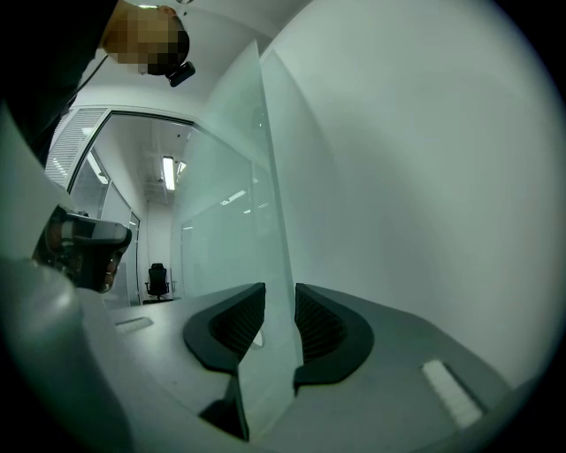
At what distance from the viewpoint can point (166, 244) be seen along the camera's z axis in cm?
268.4

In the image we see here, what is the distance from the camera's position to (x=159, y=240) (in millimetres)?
2596

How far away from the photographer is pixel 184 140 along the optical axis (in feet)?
6.224

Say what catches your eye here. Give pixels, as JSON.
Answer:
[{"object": "office chair", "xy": [157, 278]}]

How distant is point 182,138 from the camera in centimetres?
185.0
